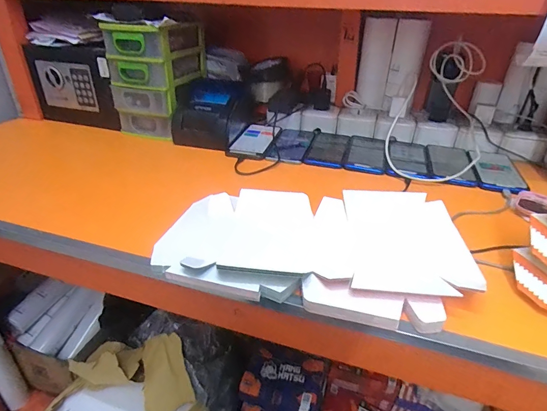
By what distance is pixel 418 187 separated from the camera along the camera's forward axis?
0.621 metres

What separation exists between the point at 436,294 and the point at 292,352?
604 millimetres

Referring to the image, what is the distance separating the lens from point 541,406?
341 millimetres

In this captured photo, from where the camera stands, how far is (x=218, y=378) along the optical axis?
923 millimetres

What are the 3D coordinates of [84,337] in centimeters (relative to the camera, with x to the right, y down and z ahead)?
(-52.9, 36.9, 98.8)

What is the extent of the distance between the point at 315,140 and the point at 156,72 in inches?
13.98

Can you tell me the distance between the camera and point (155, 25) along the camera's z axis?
680 millimetres

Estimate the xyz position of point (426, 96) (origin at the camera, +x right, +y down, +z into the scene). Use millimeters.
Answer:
(362, -258, 866)

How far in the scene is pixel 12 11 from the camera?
758mm

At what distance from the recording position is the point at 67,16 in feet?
2.796

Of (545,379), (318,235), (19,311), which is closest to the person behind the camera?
(545,379)

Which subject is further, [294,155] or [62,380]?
[62,380]

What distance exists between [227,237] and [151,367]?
1.774 feet

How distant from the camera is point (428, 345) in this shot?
1.154 feet

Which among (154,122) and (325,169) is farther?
(154,122)

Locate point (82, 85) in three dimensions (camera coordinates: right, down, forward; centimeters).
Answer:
(-44.5, -27.9, 84.0)

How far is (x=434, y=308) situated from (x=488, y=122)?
0.556 metres

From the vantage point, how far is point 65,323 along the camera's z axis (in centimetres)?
98.8

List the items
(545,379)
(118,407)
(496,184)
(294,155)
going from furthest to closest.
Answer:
(118,407)
(294,155)
(496,184)
(545,379)

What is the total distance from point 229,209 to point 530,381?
380 millimetres

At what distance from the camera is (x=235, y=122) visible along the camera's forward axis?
30.63 inches

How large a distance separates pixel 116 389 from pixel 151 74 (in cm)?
72.8

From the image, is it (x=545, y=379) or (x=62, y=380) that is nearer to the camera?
(x=545, y=379)
